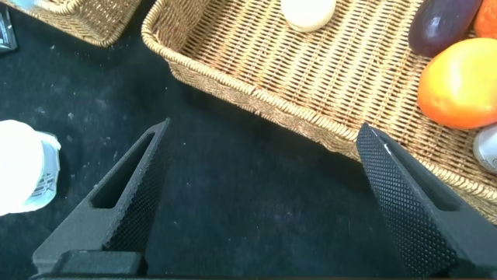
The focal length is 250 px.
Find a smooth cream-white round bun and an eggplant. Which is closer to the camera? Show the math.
Smooth cream-white round bun: at (307, 14), depth ≈ 26.2 cm
Eggplant: at (444, 16), depth ≈ 22.0 cm
Compare the depths: 22.0 < 26.2
Answer: eggplant
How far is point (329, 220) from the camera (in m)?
0.243
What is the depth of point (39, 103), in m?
0.327
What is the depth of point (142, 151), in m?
0.099
